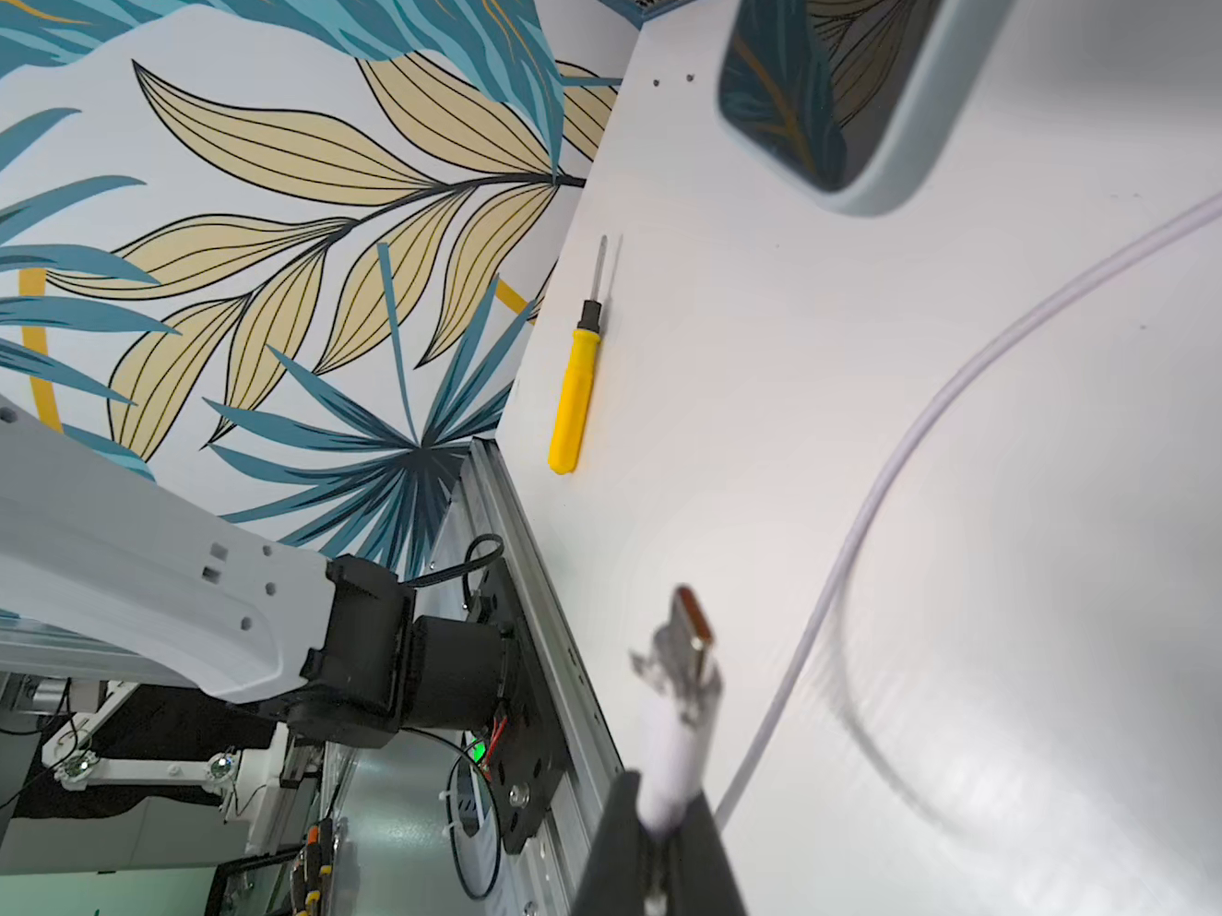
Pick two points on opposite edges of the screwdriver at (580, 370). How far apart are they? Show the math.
True span ~ 16.0 cm
Edge pixels: (560, 474), (606, 237)
Span in the image = sqrt((606 - 560)**2 + (474 - 237)**2) = 241 px
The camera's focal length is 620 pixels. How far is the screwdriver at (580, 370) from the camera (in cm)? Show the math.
Depth = focal length * true span / span in the image = 620 * 16.0 / 241 = 41.2 cm
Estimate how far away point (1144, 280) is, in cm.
15.1
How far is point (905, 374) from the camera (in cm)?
20.5
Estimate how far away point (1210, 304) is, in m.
0.138
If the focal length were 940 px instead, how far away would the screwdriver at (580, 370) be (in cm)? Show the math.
Depth = focal length * true span / span in the image = 940 * 16.0 / 241 = 62.4 cm
